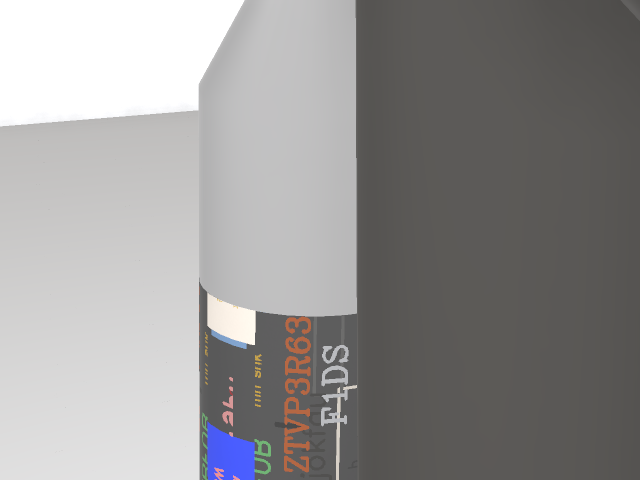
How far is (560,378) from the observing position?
42.9cm

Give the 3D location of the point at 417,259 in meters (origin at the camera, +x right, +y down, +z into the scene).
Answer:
(0.021, 0.004, 0.437)

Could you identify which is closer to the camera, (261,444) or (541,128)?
(541,128)

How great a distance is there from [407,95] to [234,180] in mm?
342

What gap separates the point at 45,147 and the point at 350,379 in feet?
11.268

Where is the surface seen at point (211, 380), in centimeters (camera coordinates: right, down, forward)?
(-4.2, 5.5, 80.9)

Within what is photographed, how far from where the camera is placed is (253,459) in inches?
31.54

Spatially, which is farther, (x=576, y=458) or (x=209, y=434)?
(x=209, y=434)

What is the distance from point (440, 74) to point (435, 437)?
0.077m

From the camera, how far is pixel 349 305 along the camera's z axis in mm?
778

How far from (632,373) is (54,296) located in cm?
294.5

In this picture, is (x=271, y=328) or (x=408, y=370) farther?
(x=271, y=328)

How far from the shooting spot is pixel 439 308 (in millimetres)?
434

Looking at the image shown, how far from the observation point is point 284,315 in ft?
2.552

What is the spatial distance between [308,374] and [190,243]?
2828 mm

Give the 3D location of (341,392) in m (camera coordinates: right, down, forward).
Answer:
(0.008, 0.058, 0.789)

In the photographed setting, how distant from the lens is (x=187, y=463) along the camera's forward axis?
273.3 cm

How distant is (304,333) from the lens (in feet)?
2.556

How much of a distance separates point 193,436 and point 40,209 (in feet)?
3.497

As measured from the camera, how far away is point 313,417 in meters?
0.790

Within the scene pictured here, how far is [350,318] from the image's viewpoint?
780 millimetres
